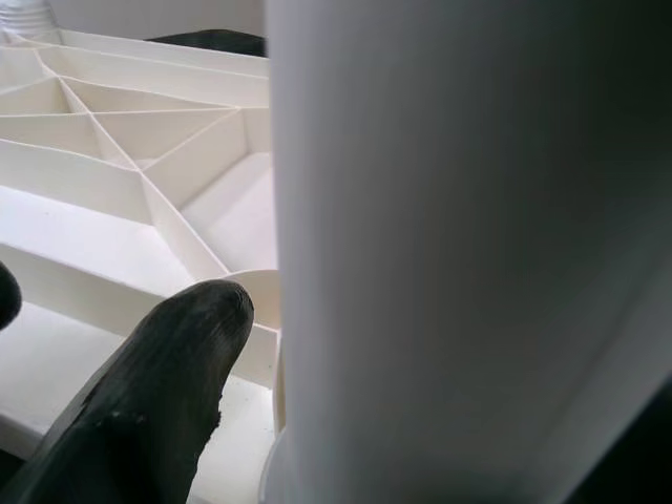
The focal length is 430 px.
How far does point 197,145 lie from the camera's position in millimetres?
238

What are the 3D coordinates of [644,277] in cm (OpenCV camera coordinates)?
(3.9, 0.4, 5.3)

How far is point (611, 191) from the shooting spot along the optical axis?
0.153ft

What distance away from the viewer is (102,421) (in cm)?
5.5

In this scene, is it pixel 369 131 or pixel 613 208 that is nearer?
pixel 613 208

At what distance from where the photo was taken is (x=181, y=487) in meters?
0.063

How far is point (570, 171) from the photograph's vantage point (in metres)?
0.045

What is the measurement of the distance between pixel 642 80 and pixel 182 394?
0.069 metres

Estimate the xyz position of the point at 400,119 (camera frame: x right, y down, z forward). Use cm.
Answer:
(1.0, -2.0, 6.5)

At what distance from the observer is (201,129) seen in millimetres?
264

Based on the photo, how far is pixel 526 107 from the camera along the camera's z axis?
0.044 metres

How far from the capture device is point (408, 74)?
0.205 feet

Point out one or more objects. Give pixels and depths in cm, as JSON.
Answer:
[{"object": "leg", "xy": [462, 252], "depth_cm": 5.1}]

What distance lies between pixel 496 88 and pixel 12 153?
23.7 centimetres

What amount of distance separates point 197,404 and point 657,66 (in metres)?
0.073

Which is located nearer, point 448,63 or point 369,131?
point 448,63
